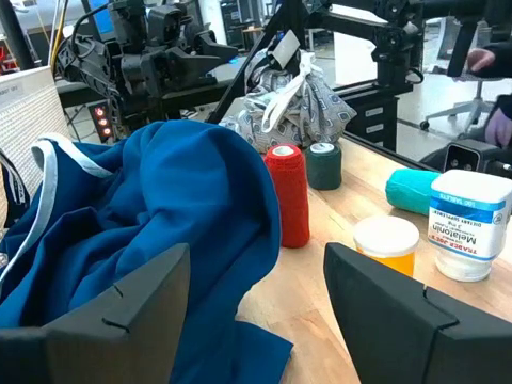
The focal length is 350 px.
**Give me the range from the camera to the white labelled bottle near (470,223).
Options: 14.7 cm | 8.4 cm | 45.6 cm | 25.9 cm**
25.9 cm

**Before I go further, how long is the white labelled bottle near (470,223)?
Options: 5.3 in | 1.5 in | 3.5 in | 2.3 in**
3.5 in

